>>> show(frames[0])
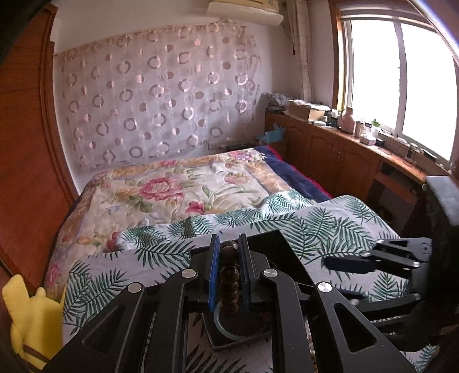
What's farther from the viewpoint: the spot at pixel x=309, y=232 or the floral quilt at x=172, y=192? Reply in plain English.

In terms of distance to the camera, between the spot at pixel x=309, y=232 and the floral quilt at x=172, y=192 the larger belongs to the floral quilt at x=172, y=192.

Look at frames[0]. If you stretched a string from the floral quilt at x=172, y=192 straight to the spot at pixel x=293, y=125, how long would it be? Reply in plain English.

The actual distance between the floral quilt at x=172, y=192 and the spot at pixel x=293, y=125 is close to 141.2 centimeters.

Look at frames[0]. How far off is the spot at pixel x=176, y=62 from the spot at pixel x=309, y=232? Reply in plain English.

The distance from the spot at pixel x=309, y=232 to the spot at pixel x=176, y=62 is 192.1 centimeters.

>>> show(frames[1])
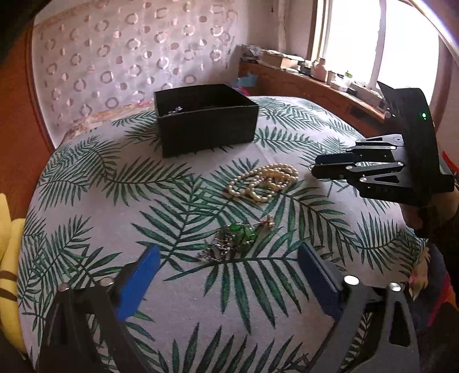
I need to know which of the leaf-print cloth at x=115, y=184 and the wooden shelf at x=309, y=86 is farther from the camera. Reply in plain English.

As for the leaf-print cloth at x=115, y=184 and the wooden shelf at x=309, y=86, the farther away is the wooden shelf.

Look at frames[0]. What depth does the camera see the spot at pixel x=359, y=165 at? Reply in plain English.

The range from the camera to the spot at pixel x=359, y=165 is 106.6 centimeters.

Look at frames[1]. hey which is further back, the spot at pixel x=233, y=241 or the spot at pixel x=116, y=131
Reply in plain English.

Between the spot at pixel x=116, y=131 and the spot at pixel x=233, y=241, the one that lies farther from the camera is the spot at pixel x=116, y=131.

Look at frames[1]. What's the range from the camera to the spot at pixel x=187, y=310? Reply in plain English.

Relative to the camera, the spot at pixel x=187, y=310 sits at a depth of 10.3 centimeters.

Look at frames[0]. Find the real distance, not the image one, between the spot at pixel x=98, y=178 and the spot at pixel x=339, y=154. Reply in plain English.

The segment joining the spot at pixel x=98, y=178 and the spot at pixel x=339, y=154 has a length of 185.4 centimeters.

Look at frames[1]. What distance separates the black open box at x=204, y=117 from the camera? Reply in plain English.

The range from the camera to the black open box at x=204, y=117 is 18.7 centimeters.

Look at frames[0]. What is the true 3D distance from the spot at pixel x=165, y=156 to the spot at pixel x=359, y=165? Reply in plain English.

The spot at pixel x=165, y=156 and the spot at pixel x=359, y=165 are 192.6 centimeters apart.

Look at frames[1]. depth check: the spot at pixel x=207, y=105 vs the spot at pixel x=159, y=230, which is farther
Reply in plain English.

Comparing how far the spot at pixel x=207, y=105 and the spot at pixel x=159, y=230 are from the camera, the farther is the spot at pixel x=207, y=105.

